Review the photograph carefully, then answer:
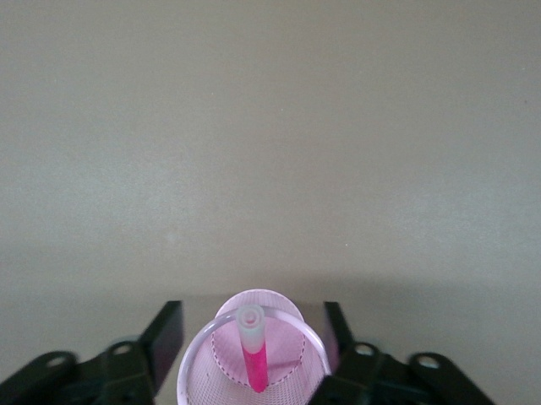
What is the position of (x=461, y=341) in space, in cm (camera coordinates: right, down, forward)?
(16.7, 11.9, 28.6)

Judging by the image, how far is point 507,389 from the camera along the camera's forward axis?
283mm

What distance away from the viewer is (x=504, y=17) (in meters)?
0.320

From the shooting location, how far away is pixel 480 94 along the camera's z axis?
311 mm

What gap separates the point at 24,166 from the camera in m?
0.289

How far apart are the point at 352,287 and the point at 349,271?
14 millimetres

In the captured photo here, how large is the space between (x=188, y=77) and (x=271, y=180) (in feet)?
0.406

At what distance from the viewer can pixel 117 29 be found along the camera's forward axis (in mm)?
305

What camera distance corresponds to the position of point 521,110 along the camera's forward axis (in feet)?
1.018

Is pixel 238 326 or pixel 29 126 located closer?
pixel 238 326

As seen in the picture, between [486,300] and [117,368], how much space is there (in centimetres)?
30.7

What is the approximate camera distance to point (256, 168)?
296 mm

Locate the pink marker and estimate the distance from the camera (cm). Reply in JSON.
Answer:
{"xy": [255, 359], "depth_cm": 20.6}

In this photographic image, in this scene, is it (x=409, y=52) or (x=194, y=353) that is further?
(x=409, y=52)

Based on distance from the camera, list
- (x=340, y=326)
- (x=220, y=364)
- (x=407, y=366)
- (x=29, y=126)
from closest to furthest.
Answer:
(x=407, y=366)
(x=340, y=326)
(x=220, y=364)
(x=29, y=126)

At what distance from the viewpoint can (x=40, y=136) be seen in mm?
292

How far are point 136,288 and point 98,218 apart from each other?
7.1 cm

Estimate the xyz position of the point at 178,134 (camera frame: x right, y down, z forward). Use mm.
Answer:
(-85, -65, 297)
